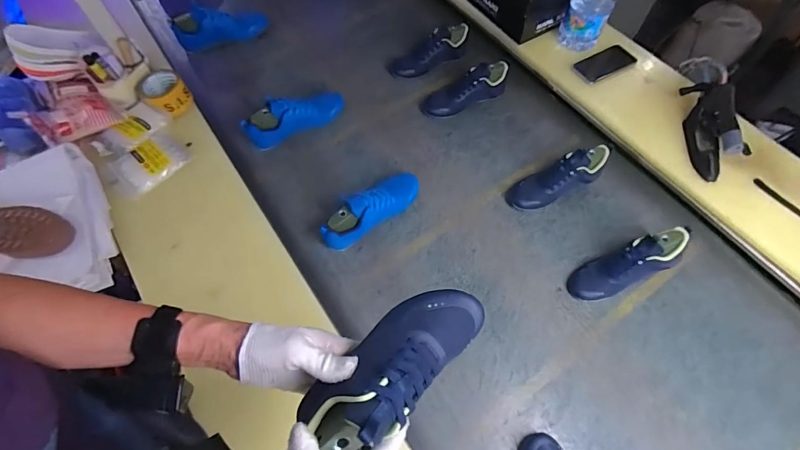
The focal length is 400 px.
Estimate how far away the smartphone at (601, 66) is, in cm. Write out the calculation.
Edge pixels: (579, 75), (628, 52)
Real size across the line of sight ≈ 14.2 cm
Apparent size = √((628 - 579)² + (75 - 52)²) = 54 px
Distance = focal length · real size / apparent size = 400 · 14.2 / 54 = 105.2 cm
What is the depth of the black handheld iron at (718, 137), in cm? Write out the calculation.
Edge pixels: (690, 85), (717, 180)
Real size across the line of sight ≈ 21.8 cm
Apparent size = √((717 - 690)² + (180 - 85)²) = 99 px
Distance = focal length · real size / apparent size = 400 · 21.8 / 99 = 88.1 cm
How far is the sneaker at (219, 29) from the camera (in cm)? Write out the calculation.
Edge pixels: (176, 36), (264, 16)
Real size across the line of sight ≈ 24.4 cm
Apparent size = √((264 - 176)² + (36 - 16)²) = 90 px
Distance = focal length · real size / apparent size = 400 · 24.4 / 90 = 108.4 cm
